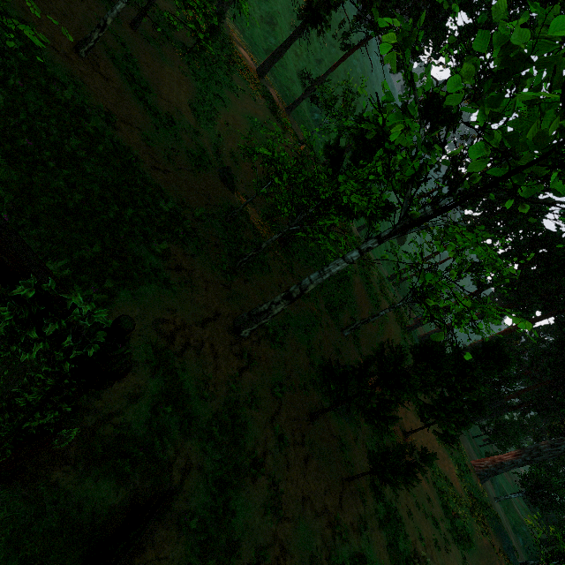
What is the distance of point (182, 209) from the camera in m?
12.2

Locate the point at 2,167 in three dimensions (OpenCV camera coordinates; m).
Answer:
(-6.12, -2.51, 6.16)

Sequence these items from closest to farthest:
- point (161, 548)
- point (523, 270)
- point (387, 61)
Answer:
1. point (387, 61)
2. point (161, 548)
3. point (523, 270)

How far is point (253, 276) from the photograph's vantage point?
46.6 ft

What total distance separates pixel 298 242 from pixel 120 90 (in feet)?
48.6

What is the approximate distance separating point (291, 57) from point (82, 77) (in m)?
45.1

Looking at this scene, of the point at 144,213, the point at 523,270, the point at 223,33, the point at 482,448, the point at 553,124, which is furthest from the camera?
the point at 482,448

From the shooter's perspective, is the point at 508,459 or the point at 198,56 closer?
the point at 198,56

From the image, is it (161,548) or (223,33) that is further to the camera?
(223,33)

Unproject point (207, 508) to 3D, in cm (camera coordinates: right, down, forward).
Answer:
(-175, 525, 655)

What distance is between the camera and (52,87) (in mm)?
8633

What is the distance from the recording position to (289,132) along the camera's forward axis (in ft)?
89.6

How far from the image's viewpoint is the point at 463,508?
21.1 m

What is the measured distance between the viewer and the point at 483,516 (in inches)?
914

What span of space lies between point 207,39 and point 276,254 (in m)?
15.9

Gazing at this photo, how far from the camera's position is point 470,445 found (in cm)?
3841

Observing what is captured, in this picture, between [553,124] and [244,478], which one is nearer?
[553,124]

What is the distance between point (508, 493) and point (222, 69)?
64750 mm

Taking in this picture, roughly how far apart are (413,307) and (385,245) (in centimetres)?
1576

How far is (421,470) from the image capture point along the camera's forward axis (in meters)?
10.5

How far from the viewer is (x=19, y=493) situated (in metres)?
4.12

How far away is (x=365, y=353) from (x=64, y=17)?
2713 cm

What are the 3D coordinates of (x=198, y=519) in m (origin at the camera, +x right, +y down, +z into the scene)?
(-1.87, 5.24, 6.25)
